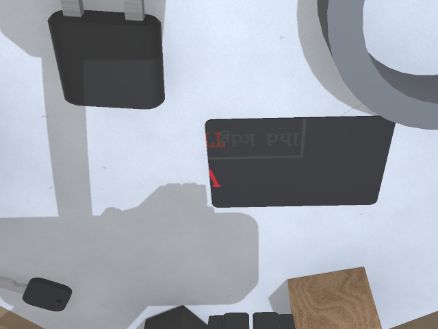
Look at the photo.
1. What's the z-distance of the plug @ (109,55) from the camera in meters? Number only.
0.155
2. hey which is further back, the key @ (34,290) or the card @ (297,160)
key
3. What's the depth of the spot at (278,201) in this frame in meters? Number only.
0.217
4. At what distance from the camera does the spot at (293,220) appear in meters? Number only.
0.226
5. I'm trying to figure out if the spot at (366,7) or the spot at (360,264) is closer to the camera. Which?
spot at (366,7)
6. From where this photo was taken, how far away is the spot at (429,211) in meters? Number only.
0.218
7. Find the depth of the spot at (194,172). Give it in meters. Number only.
0.208
8. What's the distance to the spot at (174,76) from the camera position in meters? Number only.
0.177
